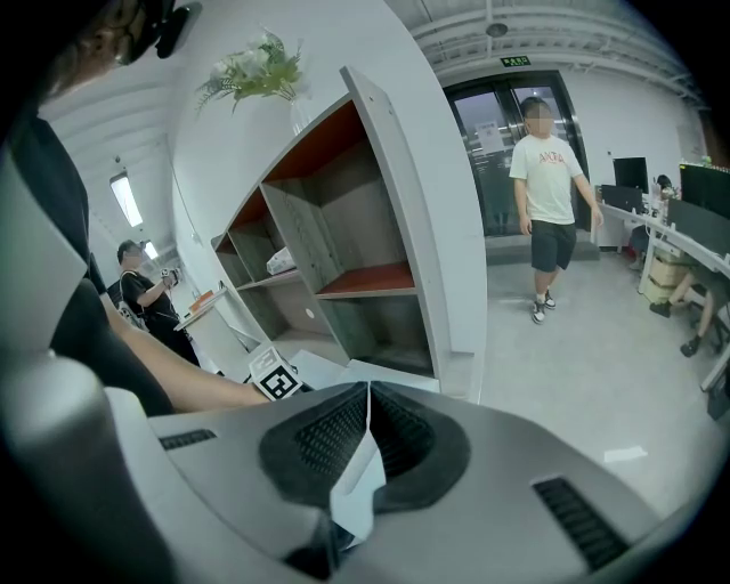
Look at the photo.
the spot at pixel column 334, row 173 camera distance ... 0.334 meters
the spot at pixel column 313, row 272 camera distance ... 0.393 meters
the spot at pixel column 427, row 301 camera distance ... 0.253 meters
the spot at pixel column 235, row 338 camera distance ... 1.226 meters
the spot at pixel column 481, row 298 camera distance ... 0.331 meters
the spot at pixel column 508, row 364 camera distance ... 1.155 meters
